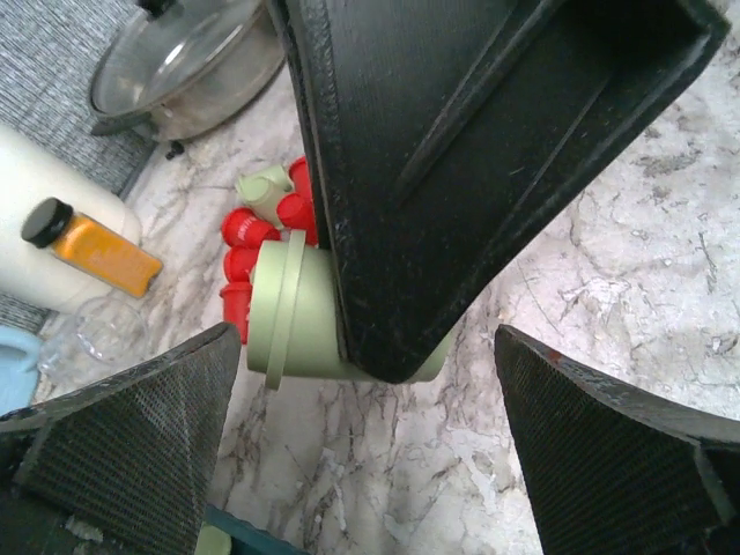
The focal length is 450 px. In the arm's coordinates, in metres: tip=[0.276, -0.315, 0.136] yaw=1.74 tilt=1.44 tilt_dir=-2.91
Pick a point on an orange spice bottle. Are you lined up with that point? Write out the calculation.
Orange spice bottle: pixel (81, 242)
Going straight down, the gripper lands at: (461, 423)
Error right in the image ≈ -0.284 m
Error up in the image ≈ 0.159 m
Image right, in the arm's axes = (cos(yaw), sin(yaw)) = (cos(1.74), sin(1.74)) = (-0.168, 0.986)
Image up, in the arm's axes = (-sin(yaw), cos(yaw)) = (-0.986, -0.168)
Move = error right * image right + error up * image up = -0.284 * (-0.168, 0.986) + 0.159 * (-0.986, -0.168) = (-0.109, -0.307) m
Target = tip + move = (0.276, -0.315) + (-0.109, -0.307) = (0.167, -0.622) m
Distance to move = sqrt((-0.109)^2 + (-0.307)^2) = 0.326 m
Lined up (within 0.02 m)? 0.326 >= 0.02, so no
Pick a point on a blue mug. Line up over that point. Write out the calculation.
Blue mug: pixel (19, 346)
Going straight down, the gripper lands at: (461, 423)
Error right in the image ≈ -0.375 m
Error up in the image ≈ 0.092 m
Image right, in the arm's axes = (cos(yaw), sin(yaw)) = (cos(1.74), sin(1.74)) = (-0.168, 0.986)
Image up, in the arm's axes = (-sin(yaw), cos(yaw)) = (-0.986, -0.168)
Move = error right * image right + error up * image up = -0.375 * (-0.168, 0.986) + 0.092 * (-0.986, -0.168) = (-0.028, -0.385) m
Target = tip + move = (0.276, -0.315) + (-0.028, -0.385) = (0.248, -0.700) m
Distance to move = sqrt((-0.028)^2 + (-0.385)^2) = 0.386 m
Lined up before the move (within 0.02 m)? 0.386 >= 0.02, so no
